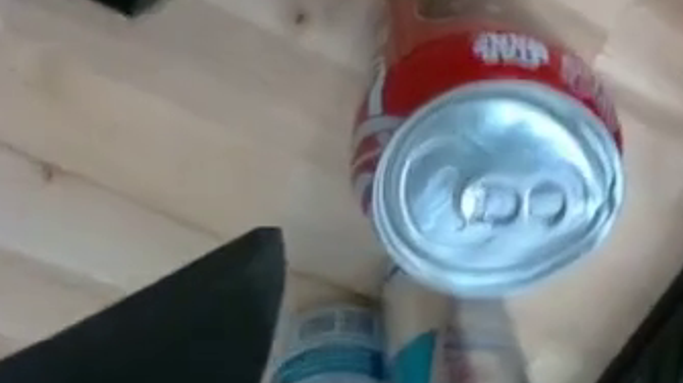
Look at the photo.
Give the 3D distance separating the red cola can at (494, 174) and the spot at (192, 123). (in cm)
Approx. 16.2 cm.
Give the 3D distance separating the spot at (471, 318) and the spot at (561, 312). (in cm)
Approx. 9.1 cm.
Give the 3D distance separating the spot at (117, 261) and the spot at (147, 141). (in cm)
Approx. 5.9 cm.
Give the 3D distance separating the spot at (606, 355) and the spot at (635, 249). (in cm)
Approx. 6.3 cm.
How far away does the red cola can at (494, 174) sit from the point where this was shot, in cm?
Approx. 13.9 cm.
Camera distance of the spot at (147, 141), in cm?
Approx. 27.7 cm.
